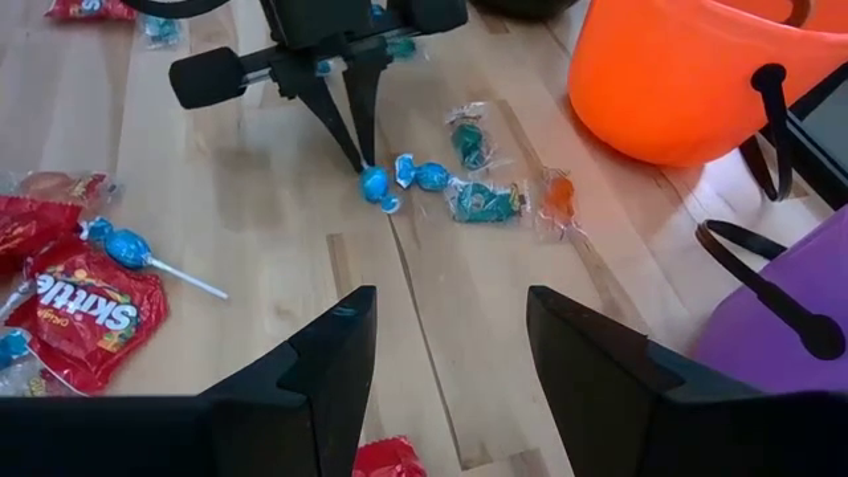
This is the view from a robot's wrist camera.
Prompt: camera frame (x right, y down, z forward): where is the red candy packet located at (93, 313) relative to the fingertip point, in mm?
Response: (-182, 22, 113)

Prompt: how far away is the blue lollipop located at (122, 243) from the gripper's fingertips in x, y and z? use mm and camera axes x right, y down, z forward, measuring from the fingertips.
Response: (-182, -14, 135)

